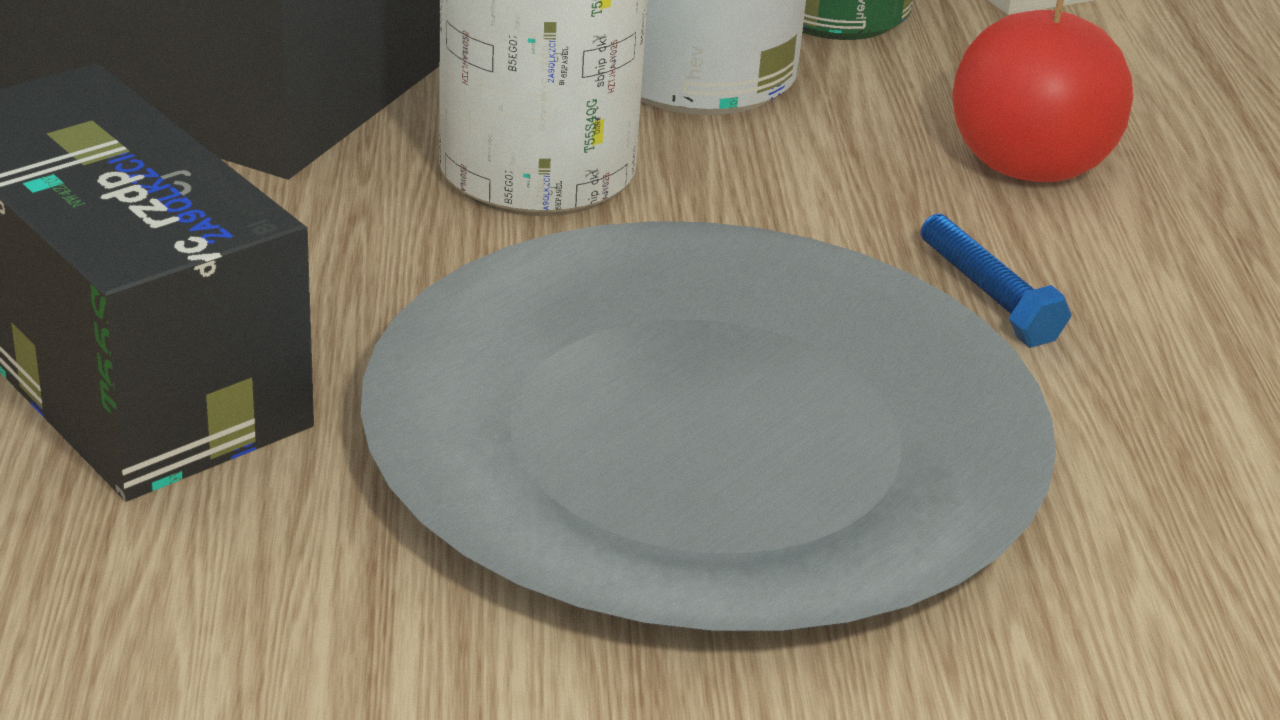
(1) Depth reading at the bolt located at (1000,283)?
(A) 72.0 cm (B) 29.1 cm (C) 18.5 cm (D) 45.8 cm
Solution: A
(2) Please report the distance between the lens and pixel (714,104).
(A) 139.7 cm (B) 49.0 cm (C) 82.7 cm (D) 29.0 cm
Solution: C
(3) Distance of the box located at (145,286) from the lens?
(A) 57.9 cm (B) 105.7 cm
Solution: A
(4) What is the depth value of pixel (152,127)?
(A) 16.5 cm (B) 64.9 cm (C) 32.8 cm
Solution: B
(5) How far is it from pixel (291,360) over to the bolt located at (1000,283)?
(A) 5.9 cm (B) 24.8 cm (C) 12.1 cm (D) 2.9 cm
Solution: B
